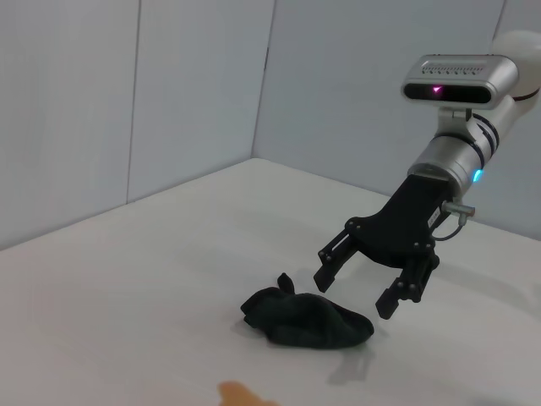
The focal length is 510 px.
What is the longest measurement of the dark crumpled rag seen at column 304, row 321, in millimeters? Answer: 110mm, roughly.
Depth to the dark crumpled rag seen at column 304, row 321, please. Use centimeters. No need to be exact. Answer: It's about 50cm away.
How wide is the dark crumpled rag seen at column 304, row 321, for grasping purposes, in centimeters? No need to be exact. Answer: About 5cm across.
